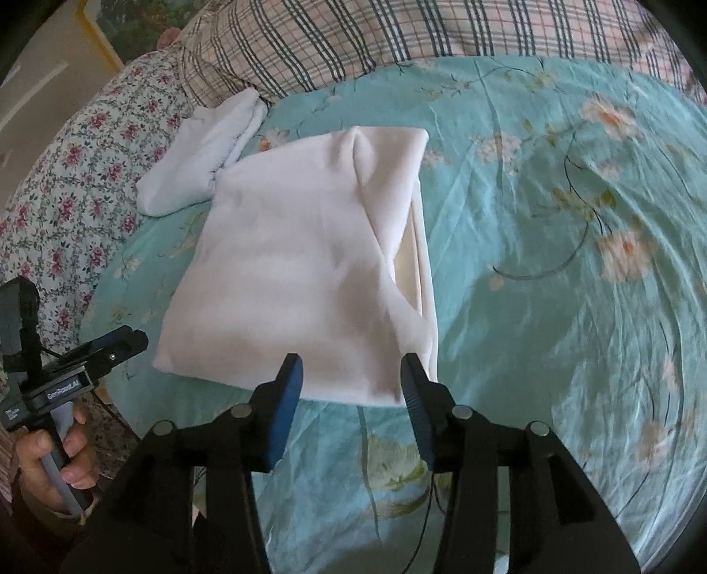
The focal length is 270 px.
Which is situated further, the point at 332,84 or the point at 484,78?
the point at 332,84

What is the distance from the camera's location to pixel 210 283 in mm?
208

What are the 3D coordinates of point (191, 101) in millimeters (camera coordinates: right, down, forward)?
(-473, -570, 561)

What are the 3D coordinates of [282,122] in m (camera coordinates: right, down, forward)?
(-0.140, -0.351, 0.469)

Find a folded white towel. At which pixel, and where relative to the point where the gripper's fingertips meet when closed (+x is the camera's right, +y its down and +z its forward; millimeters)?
[203,154], offset (-310, -327, 331)

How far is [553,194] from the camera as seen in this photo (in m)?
0.19

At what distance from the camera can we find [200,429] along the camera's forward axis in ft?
0.23

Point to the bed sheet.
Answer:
(552,287)

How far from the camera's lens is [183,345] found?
18.2 cm

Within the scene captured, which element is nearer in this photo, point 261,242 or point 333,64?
point 261,242

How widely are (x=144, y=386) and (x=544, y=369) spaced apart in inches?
16.12

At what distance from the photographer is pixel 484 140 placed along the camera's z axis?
0.27 meters

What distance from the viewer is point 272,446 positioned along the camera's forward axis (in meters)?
0.07

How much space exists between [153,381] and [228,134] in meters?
0.52

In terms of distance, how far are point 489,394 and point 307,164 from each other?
0.880 ft

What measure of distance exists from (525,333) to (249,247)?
224 millimetres

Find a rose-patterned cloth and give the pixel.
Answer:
[71, 186]

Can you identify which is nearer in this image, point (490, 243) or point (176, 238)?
point (490, 243)

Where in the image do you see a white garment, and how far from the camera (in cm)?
(305, 274), 19.5 cm

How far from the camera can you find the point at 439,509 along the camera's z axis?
0.11 metres

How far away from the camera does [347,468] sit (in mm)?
143
